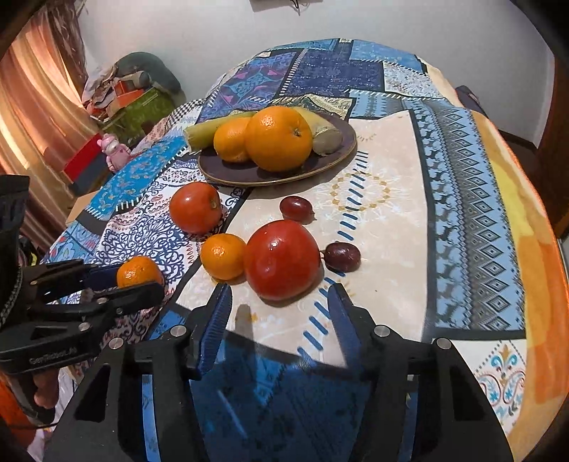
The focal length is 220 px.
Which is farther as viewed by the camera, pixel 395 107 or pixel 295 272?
pixel 395 107

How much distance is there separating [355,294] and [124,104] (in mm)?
1637

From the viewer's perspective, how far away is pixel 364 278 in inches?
5.18

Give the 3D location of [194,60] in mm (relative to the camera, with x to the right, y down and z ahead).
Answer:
(-583, -1225, 1096)

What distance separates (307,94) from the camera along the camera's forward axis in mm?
352

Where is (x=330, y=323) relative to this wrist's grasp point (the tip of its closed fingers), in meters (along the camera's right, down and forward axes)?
(0.030, 0.015, -0.011)

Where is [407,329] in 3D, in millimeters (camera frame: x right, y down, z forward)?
(75, 55, 103)

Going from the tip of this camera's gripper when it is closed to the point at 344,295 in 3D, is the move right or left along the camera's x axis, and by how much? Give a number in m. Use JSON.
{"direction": "right", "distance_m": 0.031}

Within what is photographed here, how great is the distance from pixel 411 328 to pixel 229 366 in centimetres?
10.9

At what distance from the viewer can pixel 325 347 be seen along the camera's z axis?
0.109 m

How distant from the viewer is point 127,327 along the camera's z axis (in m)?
0.132

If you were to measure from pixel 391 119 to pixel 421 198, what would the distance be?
13.5 centimetres

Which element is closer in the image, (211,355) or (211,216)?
(211,355)

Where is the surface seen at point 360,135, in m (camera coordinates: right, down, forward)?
(0.101, -0.122, 0.236)

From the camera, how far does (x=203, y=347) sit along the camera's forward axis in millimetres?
70

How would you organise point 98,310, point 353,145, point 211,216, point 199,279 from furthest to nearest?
1. point 353,145
2. point 211,216
3. point 199,279
4. point 98,310

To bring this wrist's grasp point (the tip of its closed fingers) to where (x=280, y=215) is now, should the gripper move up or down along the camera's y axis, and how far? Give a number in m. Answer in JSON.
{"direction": "up", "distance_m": 0.053}

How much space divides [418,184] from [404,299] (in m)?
0.108

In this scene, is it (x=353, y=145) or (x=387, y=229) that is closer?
(x=387, y=229)

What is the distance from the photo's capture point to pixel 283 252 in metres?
0.121

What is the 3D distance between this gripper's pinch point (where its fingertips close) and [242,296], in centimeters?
3.1

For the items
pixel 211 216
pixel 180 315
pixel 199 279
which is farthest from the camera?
pixel 211 216

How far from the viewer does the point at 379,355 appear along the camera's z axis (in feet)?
0.205

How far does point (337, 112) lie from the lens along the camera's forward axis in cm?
29.7

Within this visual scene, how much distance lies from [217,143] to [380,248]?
0.657 ft

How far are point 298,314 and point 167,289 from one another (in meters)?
0.103

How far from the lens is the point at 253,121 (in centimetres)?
19.1
